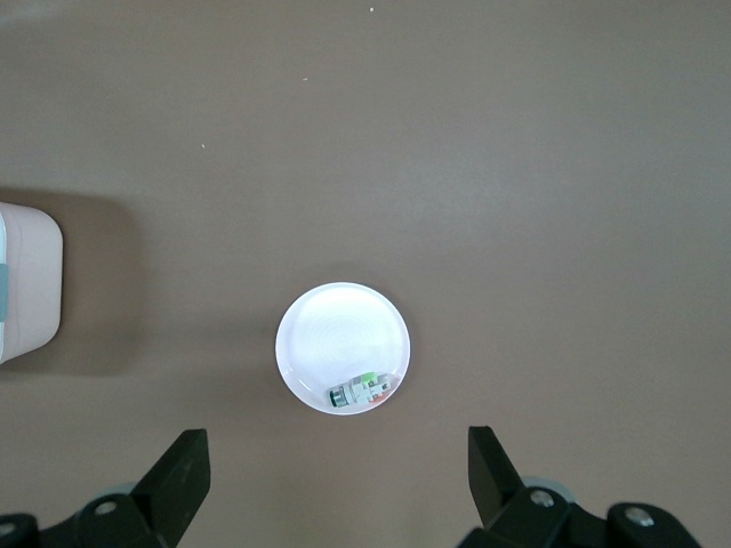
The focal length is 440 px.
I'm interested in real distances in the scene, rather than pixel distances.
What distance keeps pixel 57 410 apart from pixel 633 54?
0.95m

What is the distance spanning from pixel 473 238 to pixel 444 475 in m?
0.34

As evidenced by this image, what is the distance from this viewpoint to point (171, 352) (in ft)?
2.06

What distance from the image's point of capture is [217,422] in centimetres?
63.2

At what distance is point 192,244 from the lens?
617 mm

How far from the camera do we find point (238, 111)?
1.980 feet

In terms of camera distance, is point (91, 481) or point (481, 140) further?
point (91, 481)

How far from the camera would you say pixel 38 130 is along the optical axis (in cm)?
61.0

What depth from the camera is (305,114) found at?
602 mm

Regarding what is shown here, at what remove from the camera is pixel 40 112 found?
23.96 inches

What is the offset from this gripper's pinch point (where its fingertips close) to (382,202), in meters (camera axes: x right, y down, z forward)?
(0.030, -0.160, 0.444)

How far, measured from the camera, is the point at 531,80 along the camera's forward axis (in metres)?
0.59

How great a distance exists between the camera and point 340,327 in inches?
24.26

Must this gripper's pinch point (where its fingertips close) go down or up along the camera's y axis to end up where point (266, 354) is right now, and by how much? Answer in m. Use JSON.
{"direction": "down", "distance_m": 0.052}

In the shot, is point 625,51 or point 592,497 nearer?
point 625,51

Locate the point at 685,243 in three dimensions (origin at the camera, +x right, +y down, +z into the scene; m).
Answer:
(0.438, -0.044, 0.604)

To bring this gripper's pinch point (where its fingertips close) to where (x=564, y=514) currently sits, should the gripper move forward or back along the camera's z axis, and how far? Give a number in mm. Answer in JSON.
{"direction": "back", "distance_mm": 65}

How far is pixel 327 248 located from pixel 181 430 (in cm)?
33.9

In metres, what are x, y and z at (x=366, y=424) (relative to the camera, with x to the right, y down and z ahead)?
(-0.003, 0.211, 0.628)

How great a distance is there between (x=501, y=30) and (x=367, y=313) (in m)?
0.42

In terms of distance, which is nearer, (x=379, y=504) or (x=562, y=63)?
(x=562, y=63)

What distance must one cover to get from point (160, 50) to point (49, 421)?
1.813 feet

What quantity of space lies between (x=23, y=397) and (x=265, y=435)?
0.36m

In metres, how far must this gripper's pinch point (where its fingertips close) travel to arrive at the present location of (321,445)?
0.51

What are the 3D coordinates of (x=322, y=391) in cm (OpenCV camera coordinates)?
(-6.4, 16.2, 62.0)
